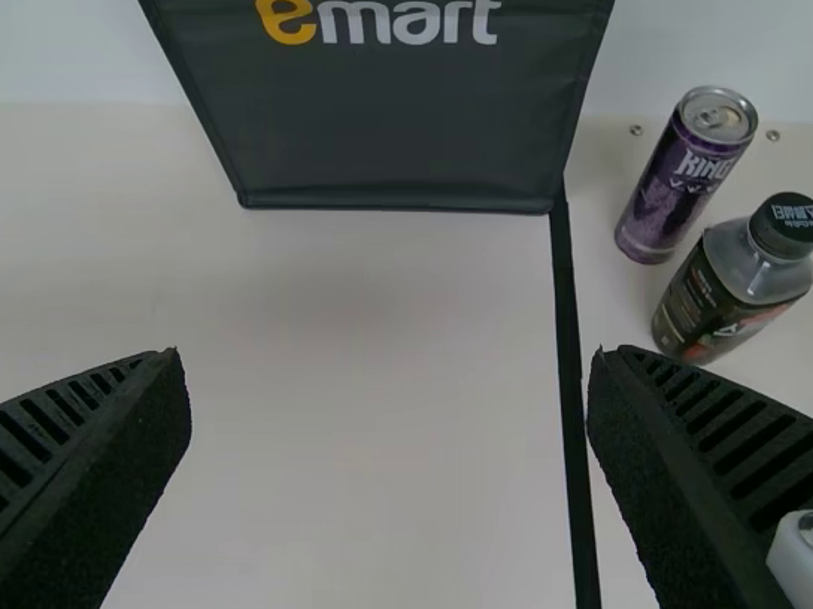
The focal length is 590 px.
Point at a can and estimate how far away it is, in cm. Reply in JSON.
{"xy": [713, 124], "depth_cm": 39.7}
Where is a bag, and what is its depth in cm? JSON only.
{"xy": [388, 88], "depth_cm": 42.1}
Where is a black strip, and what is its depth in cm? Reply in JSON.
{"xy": [567, 315], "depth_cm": 50.2}
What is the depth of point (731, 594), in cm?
6.3
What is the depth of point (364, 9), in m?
0.361
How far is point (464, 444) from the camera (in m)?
0.452
